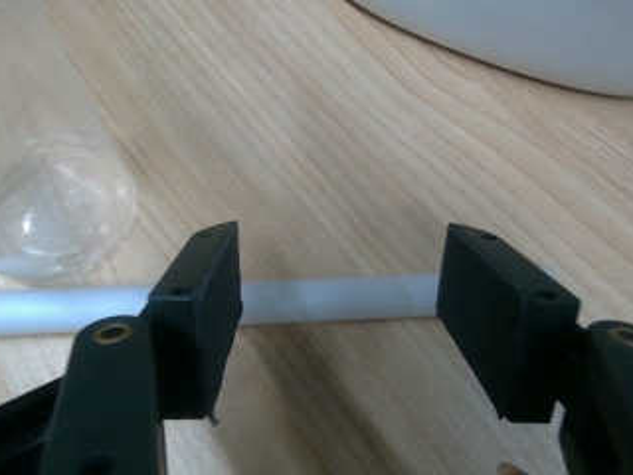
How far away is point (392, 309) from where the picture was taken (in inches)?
4.96

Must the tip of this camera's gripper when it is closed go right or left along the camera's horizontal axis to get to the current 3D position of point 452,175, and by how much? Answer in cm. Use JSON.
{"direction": "right", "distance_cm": 4.1}

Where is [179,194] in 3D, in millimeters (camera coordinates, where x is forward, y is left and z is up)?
(137, 44, 14)

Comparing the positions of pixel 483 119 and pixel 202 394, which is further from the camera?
pixel 483 119

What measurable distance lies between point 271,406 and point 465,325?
5.7cm

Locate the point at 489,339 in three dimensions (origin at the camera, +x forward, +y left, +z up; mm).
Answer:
(80, -32, -19)

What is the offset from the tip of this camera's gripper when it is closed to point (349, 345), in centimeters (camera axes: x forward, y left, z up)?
(1.0, -0.5, -2.4)

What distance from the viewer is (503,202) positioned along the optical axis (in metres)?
0.142

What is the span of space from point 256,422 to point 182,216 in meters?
0.065

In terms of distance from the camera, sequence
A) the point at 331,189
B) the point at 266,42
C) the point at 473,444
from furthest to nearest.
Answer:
the point at 266,42
the point at 331,189
the point at 473,444

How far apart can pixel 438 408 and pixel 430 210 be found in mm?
59

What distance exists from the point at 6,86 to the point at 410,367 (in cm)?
16.7

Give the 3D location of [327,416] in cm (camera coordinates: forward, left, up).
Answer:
(11.5, -0.3, -4.8)

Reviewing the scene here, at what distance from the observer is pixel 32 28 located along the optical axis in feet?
0.520

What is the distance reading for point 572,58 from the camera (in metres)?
0.143

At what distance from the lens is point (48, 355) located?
0.117 metres

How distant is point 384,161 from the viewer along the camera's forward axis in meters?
0.145

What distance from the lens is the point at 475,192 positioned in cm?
14.3

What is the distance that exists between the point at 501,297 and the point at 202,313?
0.169ft

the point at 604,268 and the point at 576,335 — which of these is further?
the point at 604,268

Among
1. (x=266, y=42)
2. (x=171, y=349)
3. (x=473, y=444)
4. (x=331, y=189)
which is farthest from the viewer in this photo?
(x=266, y=42)

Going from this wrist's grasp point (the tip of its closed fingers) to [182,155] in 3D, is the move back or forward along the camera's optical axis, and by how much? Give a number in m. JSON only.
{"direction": "forward", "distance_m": 0.029}

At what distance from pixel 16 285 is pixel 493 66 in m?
0.178

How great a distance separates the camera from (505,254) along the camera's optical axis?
8.4cm

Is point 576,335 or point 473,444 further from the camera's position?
point 473,444

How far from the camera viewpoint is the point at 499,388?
0.077m

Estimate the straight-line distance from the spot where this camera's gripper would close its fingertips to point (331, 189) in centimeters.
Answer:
3.5
